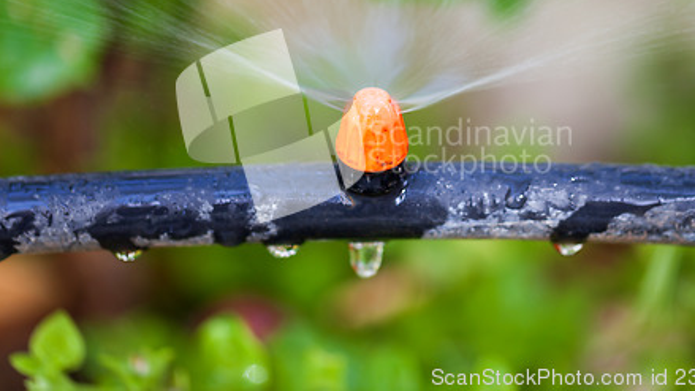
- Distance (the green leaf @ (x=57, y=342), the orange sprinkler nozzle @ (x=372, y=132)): 9.9 centimetres
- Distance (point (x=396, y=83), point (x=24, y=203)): 7.4 centimetres
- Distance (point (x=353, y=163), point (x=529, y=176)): 3.0 centimetres
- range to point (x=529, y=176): 21.2 centimetres
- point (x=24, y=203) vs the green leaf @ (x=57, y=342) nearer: Point (x=24, y=203)
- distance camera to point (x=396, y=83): 24.6 centimetres
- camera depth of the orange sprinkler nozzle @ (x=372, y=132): 20.6 centimetres
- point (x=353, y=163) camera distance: 20.8 centimetres
